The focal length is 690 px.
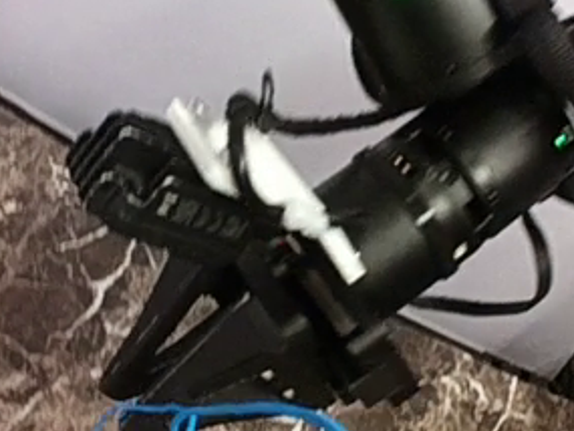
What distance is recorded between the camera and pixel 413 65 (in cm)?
22.4

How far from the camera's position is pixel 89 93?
2.190ft

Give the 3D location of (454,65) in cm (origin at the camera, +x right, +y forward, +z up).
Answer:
(5.6, 22.2, 5.0)

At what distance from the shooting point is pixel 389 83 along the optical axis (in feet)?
0.77

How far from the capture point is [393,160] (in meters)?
0.24

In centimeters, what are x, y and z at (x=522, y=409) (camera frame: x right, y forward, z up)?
(18.6, 52.5, -16.2)

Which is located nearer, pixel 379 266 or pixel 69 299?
pixel 379 266

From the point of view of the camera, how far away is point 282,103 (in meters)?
0.60

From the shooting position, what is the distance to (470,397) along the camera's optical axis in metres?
0.52

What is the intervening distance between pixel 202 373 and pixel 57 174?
38.8 centimetres

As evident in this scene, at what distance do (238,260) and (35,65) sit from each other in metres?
0.54

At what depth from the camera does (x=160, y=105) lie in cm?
64.6

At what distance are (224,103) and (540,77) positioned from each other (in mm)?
414

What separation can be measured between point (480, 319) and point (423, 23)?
46.6cm

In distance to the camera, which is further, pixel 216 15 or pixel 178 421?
pixel 216 15

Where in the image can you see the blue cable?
(266, 409)

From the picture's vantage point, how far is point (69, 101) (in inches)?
26.85
